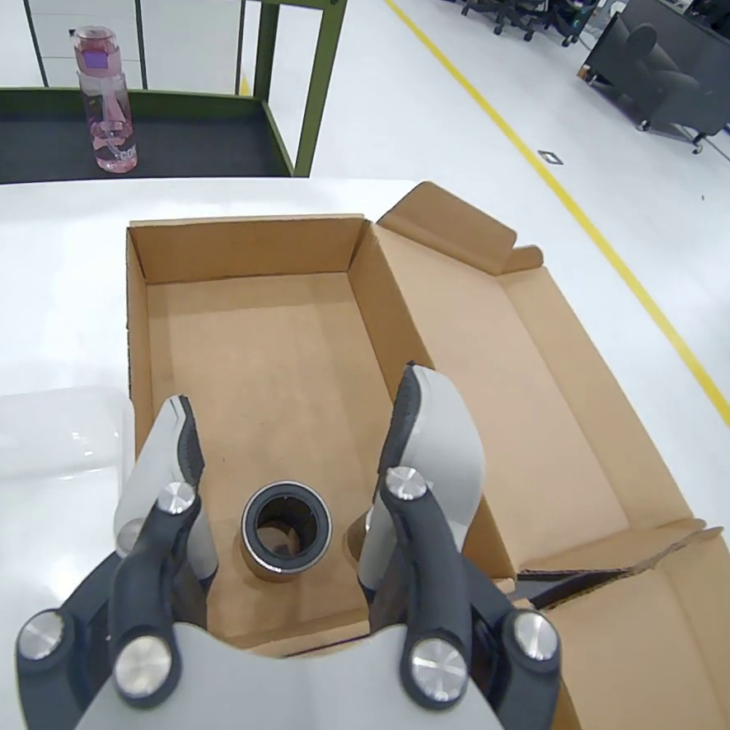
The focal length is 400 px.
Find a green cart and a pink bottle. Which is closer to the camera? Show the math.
Green cart: at (265, 55), depth ≈ 79.5 cm
Pink bottle: at (107, 100), depth ≈ 63.9 cm
Compare the depths: 63.9 < 79.5
Closer: pink bottle
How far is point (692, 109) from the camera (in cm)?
243.0
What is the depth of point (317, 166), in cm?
155.0
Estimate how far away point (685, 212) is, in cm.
202.9
